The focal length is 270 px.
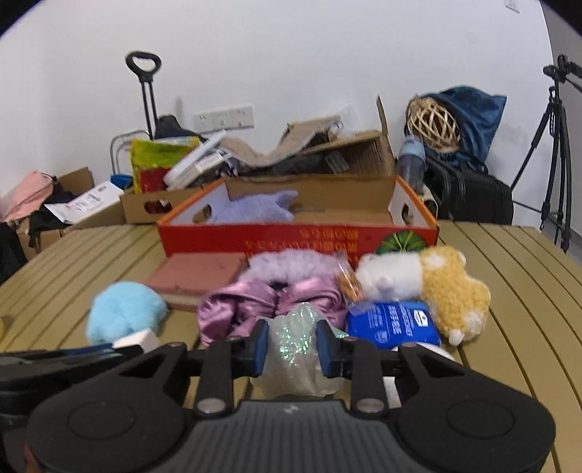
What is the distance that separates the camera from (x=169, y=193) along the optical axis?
0.477 m

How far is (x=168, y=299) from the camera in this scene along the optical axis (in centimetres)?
26.3

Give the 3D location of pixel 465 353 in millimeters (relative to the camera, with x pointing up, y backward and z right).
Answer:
(-79, -193, 153)

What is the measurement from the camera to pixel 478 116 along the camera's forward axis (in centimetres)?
61.7

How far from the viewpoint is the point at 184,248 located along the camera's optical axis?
31.1cm

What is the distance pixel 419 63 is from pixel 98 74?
4.897ft

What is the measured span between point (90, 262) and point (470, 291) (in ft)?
1.828

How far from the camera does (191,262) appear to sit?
0.297 m

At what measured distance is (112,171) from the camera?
112.1 cm

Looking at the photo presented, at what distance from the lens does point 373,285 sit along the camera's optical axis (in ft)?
0.753

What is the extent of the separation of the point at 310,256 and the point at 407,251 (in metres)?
0.099

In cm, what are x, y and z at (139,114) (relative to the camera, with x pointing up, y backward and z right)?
(68.8, -96.2, -70.6)

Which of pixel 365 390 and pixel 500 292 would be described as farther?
pixel 500 292

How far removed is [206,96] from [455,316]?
1.130 m

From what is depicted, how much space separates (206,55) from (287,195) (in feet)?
2.884

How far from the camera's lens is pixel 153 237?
460 millimetres

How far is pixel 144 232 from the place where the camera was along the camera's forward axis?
1.610ft

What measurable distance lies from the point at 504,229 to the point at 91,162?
1730 millimetres

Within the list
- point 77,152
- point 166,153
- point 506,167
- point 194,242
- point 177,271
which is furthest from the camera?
point 77,152

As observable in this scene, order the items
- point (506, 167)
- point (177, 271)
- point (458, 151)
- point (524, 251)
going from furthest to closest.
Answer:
point (506, 167)
point (458, 151)
point (524, 251)
point (177, 271)

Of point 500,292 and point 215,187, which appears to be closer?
point 500,292

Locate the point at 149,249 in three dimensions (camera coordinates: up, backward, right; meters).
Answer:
(0.023, -0.418, -0.244)

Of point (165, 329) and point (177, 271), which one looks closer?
point (165, 329)
